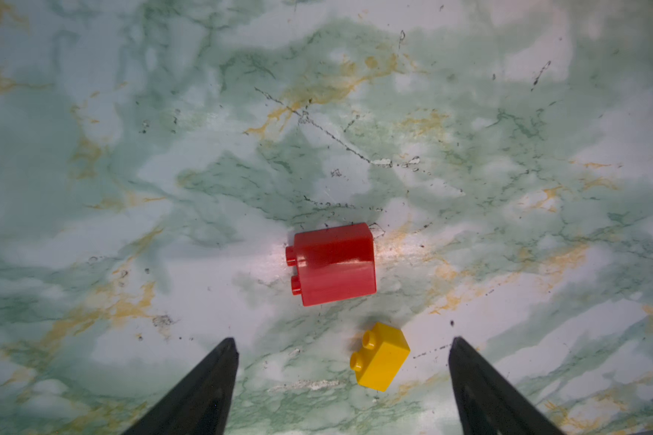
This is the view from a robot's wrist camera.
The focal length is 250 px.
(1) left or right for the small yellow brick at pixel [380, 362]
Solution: right
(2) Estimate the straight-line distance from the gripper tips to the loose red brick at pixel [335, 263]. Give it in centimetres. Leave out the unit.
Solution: 3.8
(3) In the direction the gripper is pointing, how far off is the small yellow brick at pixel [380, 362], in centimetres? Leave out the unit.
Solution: 3.0
